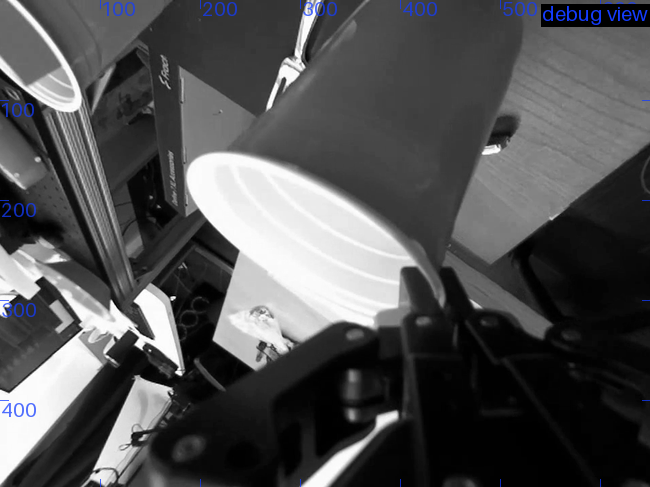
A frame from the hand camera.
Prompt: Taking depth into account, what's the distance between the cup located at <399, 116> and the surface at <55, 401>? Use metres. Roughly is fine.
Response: 3.8 m

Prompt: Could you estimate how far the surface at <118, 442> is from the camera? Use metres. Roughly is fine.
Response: 3.2 m

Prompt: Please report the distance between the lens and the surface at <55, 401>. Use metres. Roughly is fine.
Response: 3.3 m

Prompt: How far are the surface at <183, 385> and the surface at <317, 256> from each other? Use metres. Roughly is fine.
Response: 3.1 m

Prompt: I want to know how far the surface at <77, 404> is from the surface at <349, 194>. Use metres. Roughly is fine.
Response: 3.9 m

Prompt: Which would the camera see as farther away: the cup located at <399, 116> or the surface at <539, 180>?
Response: the surface at <539, 180>

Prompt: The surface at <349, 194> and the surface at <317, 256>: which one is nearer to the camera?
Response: the surface at <349, 194>

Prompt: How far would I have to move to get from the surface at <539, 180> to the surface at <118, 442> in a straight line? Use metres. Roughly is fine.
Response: 3.5 m

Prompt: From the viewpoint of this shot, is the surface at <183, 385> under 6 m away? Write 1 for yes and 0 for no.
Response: 1

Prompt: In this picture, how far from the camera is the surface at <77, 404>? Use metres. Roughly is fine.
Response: 3.4 m

